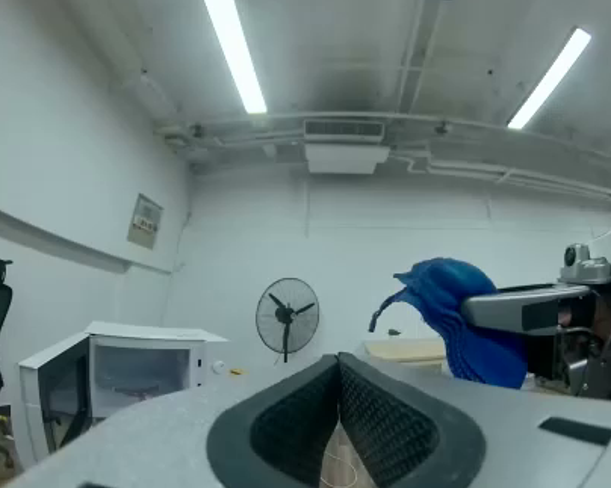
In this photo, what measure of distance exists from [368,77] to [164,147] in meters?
2.597

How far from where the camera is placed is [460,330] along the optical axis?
15.3 centimetres

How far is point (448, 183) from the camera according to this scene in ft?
9.324

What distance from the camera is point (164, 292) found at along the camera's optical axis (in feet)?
9.321

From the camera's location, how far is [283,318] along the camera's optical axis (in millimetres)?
2278

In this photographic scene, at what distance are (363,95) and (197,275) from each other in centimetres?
299.3

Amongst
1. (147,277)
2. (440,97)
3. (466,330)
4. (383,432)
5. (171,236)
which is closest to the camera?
(383,432)

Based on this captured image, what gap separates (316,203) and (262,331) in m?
1.720

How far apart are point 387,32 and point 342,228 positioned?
7.120 feet

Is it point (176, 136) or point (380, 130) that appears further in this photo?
point (176, 136)

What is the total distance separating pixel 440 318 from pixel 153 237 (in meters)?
3.142

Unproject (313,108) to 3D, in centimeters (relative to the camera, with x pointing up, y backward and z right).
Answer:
(162.6, -249.8, 7.6)

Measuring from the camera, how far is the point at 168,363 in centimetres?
75.7

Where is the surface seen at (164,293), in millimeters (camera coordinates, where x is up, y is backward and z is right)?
(-667, -2842, -1908)

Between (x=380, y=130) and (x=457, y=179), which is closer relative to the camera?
(x=380, y=130)

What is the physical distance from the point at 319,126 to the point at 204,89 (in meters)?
1.346

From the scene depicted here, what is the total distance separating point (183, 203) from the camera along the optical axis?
10.231 ft

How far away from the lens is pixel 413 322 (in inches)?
93.52

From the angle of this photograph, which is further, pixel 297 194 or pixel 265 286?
pixel 297 194

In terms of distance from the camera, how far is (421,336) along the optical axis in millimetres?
2317

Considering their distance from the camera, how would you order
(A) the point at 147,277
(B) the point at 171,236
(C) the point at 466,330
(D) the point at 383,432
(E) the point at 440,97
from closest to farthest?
(D) the point at 383,432, (C) the point at 466,330, (E) the point at 440,97, (A) the point at 147,277, (B) the point at 171,236

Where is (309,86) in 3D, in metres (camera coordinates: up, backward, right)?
(1.713, -2.210, 0.013)

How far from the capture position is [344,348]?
2.396 m
